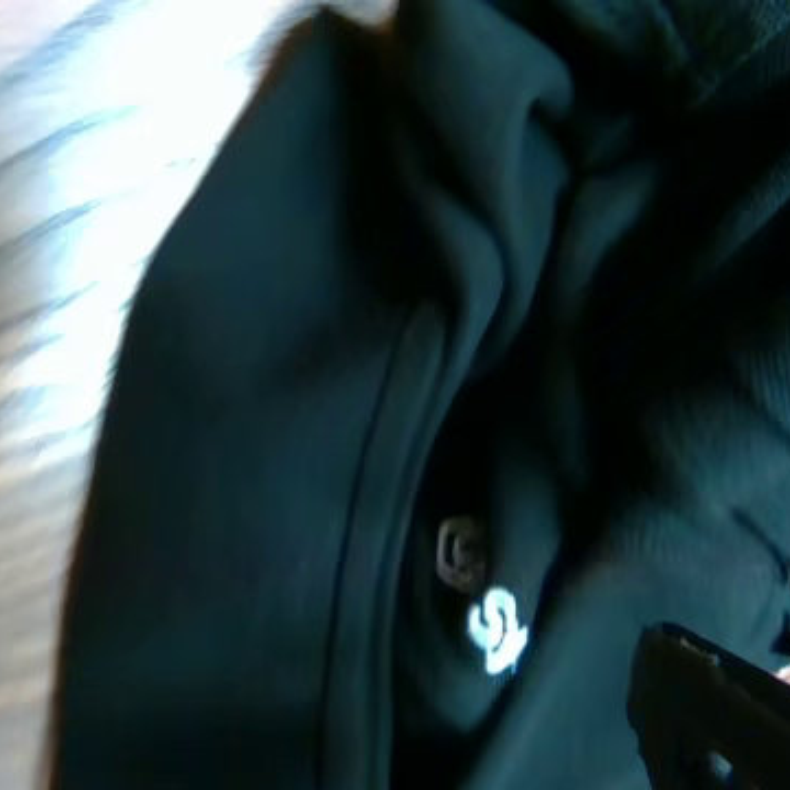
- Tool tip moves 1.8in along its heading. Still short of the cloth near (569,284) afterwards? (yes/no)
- yes
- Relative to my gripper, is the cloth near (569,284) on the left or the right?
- right
